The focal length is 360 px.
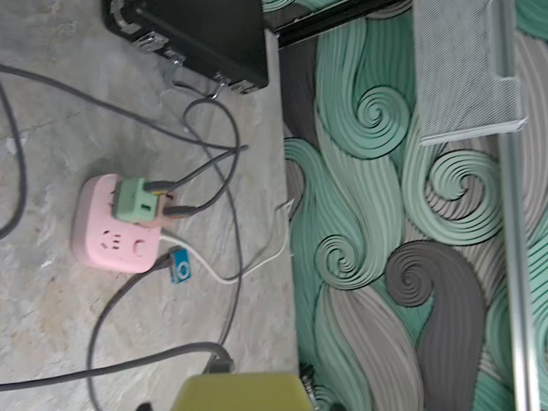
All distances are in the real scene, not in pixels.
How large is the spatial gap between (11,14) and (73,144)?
0.13 m

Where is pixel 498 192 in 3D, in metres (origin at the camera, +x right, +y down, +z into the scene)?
(0.395, -0.021, 0.686)

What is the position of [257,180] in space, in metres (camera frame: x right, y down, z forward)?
(-0.036, -0.043, 0.700)

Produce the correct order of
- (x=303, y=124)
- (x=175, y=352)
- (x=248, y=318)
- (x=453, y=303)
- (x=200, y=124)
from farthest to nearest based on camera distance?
(x=303, y=124) → (x=453, y=303) → (x=248, y=318) → (x=200, y=124) → (x=175, y=352)

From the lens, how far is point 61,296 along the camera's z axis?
13.91 inches

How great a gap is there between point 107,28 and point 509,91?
0.60 m

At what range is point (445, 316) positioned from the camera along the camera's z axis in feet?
2.38

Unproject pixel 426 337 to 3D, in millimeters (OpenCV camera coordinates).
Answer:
(296, 245, 740)

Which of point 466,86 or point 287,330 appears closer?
point 466,86

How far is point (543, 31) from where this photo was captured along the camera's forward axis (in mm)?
660

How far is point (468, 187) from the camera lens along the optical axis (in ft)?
2.32

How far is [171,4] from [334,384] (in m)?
0.77

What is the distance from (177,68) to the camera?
527 millimetres

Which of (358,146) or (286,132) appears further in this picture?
(286,132)

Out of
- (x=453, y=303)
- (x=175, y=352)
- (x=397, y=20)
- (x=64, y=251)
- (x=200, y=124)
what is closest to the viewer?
(x=64, y=251)

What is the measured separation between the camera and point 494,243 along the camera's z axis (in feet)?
2.26

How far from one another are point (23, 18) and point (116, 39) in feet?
0.36

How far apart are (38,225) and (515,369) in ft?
2.45

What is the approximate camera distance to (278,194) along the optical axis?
76.9 centimetres

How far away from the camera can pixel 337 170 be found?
0.83m

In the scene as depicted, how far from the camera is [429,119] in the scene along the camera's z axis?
2.168 ft

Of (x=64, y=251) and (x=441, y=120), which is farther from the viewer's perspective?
(x=441, y=120)

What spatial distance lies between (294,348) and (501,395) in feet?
1.24
